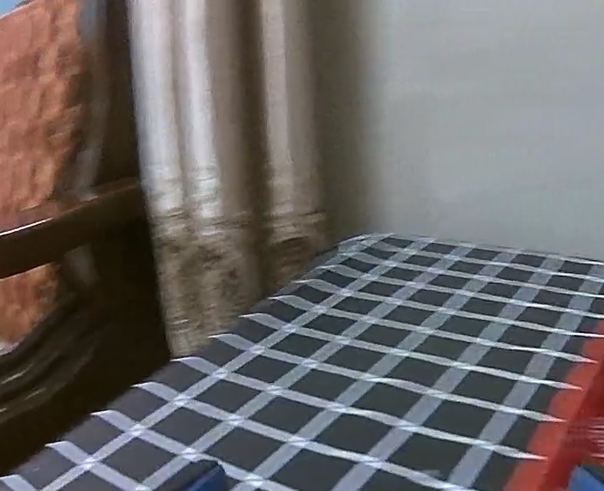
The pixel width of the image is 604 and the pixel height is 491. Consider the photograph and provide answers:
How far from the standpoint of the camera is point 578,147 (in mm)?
567

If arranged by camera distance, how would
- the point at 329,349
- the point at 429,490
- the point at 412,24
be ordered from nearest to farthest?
the point at 429,490 < the point at 329,349 < the point at 412,24

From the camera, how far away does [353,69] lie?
69.4 cm

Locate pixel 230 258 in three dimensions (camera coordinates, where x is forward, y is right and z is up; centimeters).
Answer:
(65.9, -7.4, -1.3)

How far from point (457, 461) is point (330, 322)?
0.195 m

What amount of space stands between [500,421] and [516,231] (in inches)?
13.29

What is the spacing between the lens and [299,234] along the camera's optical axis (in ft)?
2.273

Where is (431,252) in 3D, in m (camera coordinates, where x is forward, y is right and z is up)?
(0.615, 0.126, -0.006)

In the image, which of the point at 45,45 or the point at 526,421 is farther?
the point at 45,45

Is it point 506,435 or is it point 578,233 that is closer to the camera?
point 506,435

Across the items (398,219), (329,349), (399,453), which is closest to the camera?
(399,453)

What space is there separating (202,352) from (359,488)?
194 millimetres

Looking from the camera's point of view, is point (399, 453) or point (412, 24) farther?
point (412, 24)

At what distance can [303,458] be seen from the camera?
0.320m

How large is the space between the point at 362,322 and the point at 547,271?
0.615 feet

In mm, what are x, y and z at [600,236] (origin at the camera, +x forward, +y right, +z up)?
(573, 287, 14)

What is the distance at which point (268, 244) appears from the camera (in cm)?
69.3

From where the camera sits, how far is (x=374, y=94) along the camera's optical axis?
687mm

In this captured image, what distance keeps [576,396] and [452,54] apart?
455 millimetres

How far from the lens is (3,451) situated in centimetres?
62.7

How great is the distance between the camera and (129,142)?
76.4 centimetres

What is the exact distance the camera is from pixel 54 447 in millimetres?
348

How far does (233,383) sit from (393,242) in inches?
11.62
